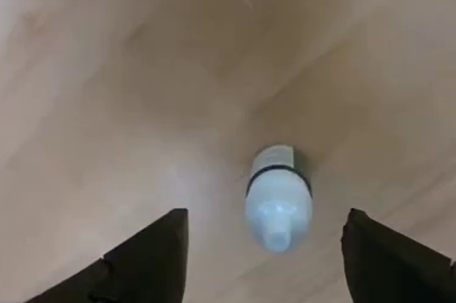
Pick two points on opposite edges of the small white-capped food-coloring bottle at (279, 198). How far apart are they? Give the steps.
Physical size ≈ 1.7 cm
Edges: (246, 198), (312, 198)
Size in the image = 312 - 246 = 66 px
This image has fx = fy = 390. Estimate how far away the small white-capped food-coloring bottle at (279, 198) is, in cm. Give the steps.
Distance from the camera = focal length × physical size / size in the image = 390 × 1.7 / 66 = 10.0 cm
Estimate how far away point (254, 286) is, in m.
0.150
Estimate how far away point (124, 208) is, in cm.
14.5
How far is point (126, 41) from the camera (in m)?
0.125
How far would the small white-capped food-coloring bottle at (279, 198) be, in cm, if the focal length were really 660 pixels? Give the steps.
Distance from the camera = focal length × physical size / size in the image = 660 × 1.7 / 66 = 17.0 cm
